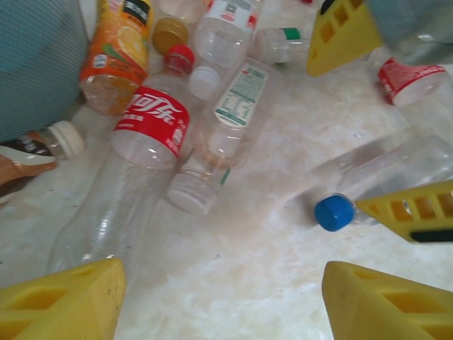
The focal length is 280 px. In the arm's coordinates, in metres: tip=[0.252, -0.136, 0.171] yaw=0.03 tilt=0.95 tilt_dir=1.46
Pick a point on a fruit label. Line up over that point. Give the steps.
Fruit label: at (117, 49)
Where the gripper would land: (187, 299)
Gap right in the picture ~ -0.082 m
Gap up in the picture ~ 0.202 m
Picture right, in the arm's axes = (cos(yaw), sin(yaw)) = (cos(0.03), sin(0.03)) = (1.000, 0.030)
Picture up, in the arm's axes = (-sin(yaw), cos(yaw)) = (-0.030, 1.000)
Move = gap right * picture right + gap up * picture up = -0.082 * (1.000, 0.030) + 0.202 * (-0.030, 1.000) = (-0.088, 0.200) m
Goal = tip + move = (0.252, -0.136) + (-0.088, 0.200) = (0.164, 0.064) m
Length of the move = sqrt((-0.088)**2 + 0.200**2) = 0.219 m
Lined up before moving (within 0.02 m)? 0.219 >= 0.02, so no
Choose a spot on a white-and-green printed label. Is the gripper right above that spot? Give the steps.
White-and-green printed label: at (241, 95)
Where the gripper would land: (187, 299)
Gap right in the picture ~ 0.033 m
Gap up in the picture ~ 0.169 m
Picture right, in the arm's axes = (cos(yaw), sin(yaw)) = (cos(0.03), sin(0.03)) = (1.000, 0.030)
Picture up, in the arm's axes = (-sin(yaw), cos(yaw)) = (-0.030, 1.000)
Move = gap right * picture right + gap up * picture up = 0.033 * (1.000, 0.030) + 0.169 * (-0.030, 1.000) = (0.028, 0.170) m
Goal = tip + move = (0.252, -0.136) + (0.028, 0.170) = (0.280, 0.034) m
Length of the move = sqrt(0.028**2 + 0.170**2) = 0.172 m
Lined up (within 0.02 m)? 0.172 >= 0.02, so no
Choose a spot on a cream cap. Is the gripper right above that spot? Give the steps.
Cream cap: at (69, 138)
Where the gripper would land: (187, 299)
Gap right in the picture ~ -0.114 m
Gap up in the picture ~ 0.125 m
Picture right, in the arm's axes = (cos(yaw), sin(yaw)) = (cos(0.03), sin(0.03)) = (1.000, 0.030)
Picture up, in the arm's axes = (-sin(yaw), cos(yaw)) = (-0.030, 1.000)
Move = gap right * picture right + gap up * picture up = -0.114 * (1.000, 0.030) + 0.125 * (-0.030, 1.000) = (-0.118, 0.122) m
Goal = tip + move = (0.252, -0.136) + (-0.118, 0.122) = (0.134, -0.014) m
Length of the move = sqrt((-0.118)**2 + 0.122**2) = 0.170 m
Lined up (within 0.02 m)? 0.170 >= 0.02, so no
